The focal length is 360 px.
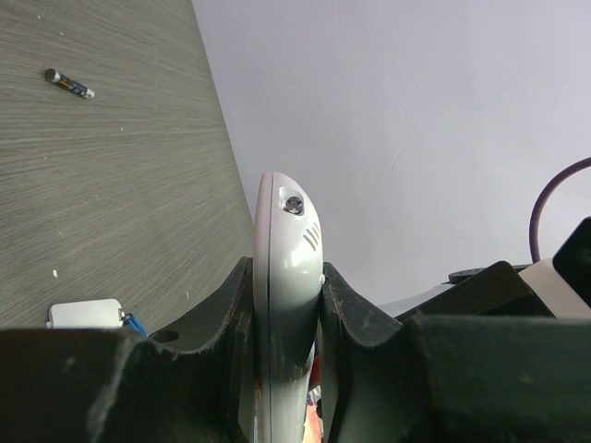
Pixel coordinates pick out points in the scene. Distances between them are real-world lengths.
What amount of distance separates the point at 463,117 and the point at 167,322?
0.66 metres

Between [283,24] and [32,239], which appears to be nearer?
[32,239]

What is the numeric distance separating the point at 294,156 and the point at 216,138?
17.6 cm

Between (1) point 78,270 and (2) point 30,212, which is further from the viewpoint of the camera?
(1) point 78,270

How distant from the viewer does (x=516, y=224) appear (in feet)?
2.49

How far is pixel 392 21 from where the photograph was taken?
680 mm

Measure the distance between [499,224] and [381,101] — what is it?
35.9 cm

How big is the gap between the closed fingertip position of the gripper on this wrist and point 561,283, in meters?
0.15

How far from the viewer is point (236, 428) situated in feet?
0.26

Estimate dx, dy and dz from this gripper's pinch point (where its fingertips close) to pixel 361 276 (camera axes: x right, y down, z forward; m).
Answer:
(0.150, 0.102, 0.671)

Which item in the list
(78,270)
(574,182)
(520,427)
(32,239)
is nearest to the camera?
(520,427)

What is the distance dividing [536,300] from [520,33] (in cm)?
69.3

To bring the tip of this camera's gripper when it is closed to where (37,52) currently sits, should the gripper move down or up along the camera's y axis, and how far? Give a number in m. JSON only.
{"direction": "up", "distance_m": 0.148}

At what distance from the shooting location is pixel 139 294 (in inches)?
13.06

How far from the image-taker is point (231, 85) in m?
0.73

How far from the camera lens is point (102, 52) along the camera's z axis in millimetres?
355

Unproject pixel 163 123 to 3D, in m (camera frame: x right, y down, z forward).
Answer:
(-0.167, -0.127, 0.455)

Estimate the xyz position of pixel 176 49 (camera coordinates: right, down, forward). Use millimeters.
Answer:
(-183, -267, 551)

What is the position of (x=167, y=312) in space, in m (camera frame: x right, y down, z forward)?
(-0.133, 0.092, 0.372)

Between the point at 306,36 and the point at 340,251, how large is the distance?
0.45m

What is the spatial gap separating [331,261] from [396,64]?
427 millimetres

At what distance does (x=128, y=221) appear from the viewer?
0.34 m

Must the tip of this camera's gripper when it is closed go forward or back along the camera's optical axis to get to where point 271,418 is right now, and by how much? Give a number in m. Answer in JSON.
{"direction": "back", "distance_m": 0.045}

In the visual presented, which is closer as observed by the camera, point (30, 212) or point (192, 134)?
point (30, 212)

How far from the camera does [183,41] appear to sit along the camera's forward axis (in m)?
0.58

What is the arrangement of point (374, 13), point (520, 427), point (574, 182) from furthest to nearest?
1. point (574, 182)
2. point (374, 13)
3. point (520, 427)

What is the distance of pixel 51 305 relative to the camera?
236 millimetres
